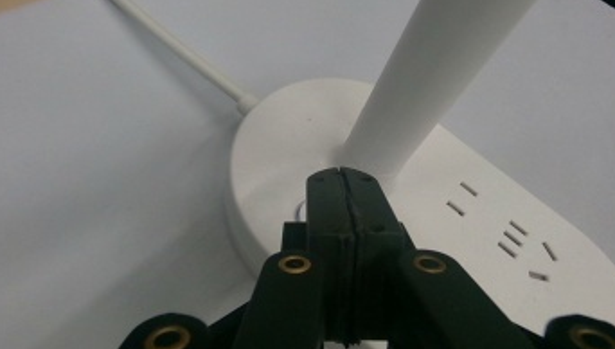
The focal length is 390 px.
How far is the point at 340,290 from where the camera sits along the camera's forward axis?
0.078 metres

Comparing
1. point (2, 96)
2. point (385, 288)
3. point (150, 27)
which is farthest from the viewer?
point (150, 27)

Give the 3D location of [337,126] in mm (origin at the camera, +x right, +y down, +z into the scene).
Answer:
(12, -20, 161)

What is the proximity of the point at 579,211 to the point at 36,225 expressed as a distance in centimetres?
25.4

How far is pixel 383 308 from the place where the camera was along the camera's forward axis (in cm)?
7.8

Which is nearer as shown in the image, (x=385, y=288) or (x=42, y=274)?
(x=385, y=288)

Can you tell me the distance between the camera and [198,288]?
146 millimetres

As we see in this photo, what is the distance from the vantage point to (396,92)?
4.23 inches

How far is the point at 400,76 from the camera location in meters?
0.103

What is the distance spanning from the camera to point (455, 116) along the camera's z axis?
223mm

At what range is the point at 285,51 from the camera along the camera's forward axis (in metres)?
0.221

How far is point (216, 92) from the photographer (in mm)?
195

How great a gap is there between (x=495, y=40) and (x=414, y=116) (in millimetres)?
29

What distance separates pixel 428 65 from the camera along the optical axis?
95 mm

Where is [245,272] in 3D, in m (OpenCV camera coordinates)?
(-0.024, 0.038, 0.153)

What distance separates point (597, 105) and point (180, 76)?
0.261m

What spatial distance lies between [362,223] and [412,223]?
0.071 meters

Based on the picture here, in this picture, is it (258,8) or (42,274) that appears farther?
(258,8)

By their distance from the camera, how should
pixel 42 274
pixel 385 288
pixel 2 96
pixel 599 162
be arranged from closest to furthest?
pixel 385 288 < pixel 42 274 < pixel 2 96 < pixel 599 162

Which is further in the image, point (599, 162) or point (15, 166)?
point (599, 162)

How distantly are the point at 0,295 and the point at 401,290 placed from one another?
139mm

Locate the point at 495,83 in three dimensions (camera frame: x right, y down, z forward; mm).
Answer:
(117, -57, 245)

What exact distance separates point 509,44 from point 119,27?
24.7 centimetres
